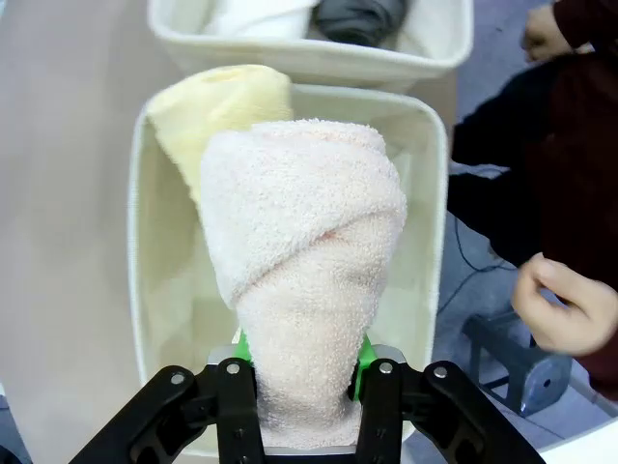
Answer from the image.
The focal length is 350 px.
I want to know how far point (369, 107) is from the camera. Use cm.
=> About 24.4 centimeters.
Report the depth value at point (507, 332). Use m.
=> About 1.338 meters.
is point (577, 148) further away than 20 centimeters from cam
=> Yes.
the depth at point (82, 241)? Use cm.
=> About 32.9 centimeters.
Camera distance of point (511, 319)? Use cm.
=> About 133.1 centimeters.
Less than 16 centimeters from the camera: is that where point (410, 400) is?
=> Yes.
